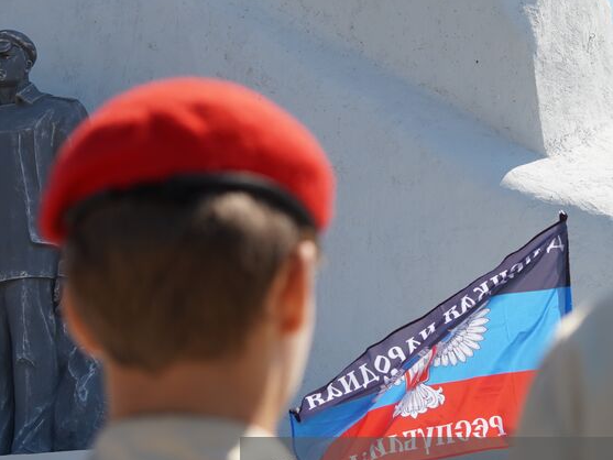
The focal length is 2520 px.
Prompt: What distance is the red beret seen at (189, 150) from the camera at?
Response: 1.77m.

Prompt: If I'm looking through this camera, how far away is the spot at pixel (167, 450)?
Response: 1.77m.

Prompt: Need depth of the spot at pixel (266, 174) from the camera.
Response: 1.78m.

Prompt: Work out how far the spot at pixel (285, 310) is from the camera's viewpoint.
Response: 1.78m.

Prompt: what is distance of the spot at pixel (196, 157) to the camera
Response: 1.77m.

